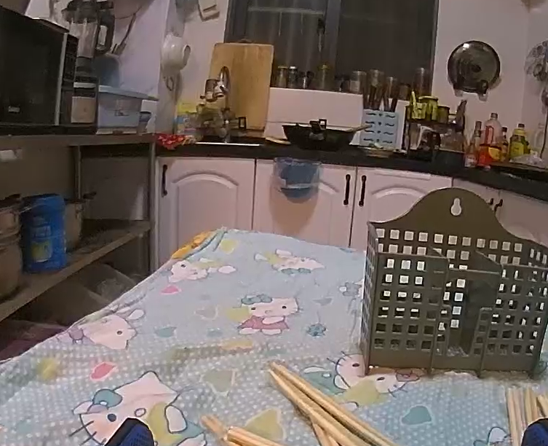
Query: Measure how far the surface at (525, 83) and the surface at (138, 106) are from each other. [cm]
Result: 198
Query: Given 420 cm, is the surface at (525, 83) nearer the camera than that?
Result: Yes.
Query: What depth would a depth sensor at the camera report for the surface at (536, 374) (cm)?
Result: 35
Query: Which is the more distant of the surface at (423, 139) and the surface at (336, 407)?
Result: surface at (423, 139)
Query: Order the surface at (436, 107) and the surface at (381, 170) by distance to the camera: which is closest?
Result: surface at (381, 170)
Query: Camera distance of the surface at (138, 106) (cm)?
Result: 172
